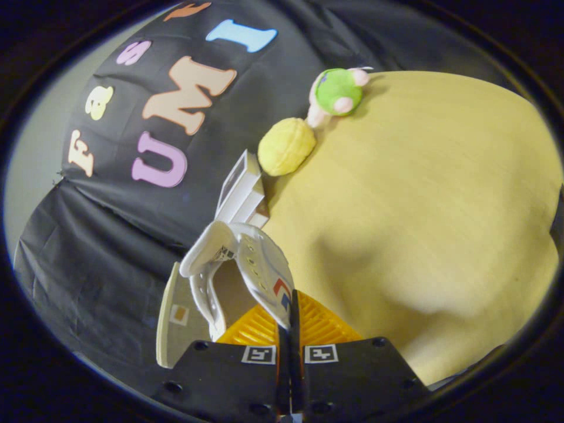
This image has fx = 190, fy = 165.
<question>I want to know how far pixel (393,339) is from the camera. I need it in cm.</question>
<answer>12.2 centimeters</answer>
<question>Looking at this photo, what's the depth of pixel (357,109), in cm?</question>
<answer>36.5 centimeters</answer>
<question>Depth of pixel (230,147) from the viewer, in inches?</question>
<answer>33.5 inches</answer>
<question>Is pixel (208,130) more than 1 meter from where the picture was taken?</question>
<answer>Nope</answer>
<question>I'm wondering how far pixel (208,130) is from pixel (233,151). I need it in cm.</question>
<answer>17.2 centimeters</answer>
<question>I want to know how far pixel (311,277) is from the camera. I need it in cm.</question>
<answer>26.9 centimeters</answer>
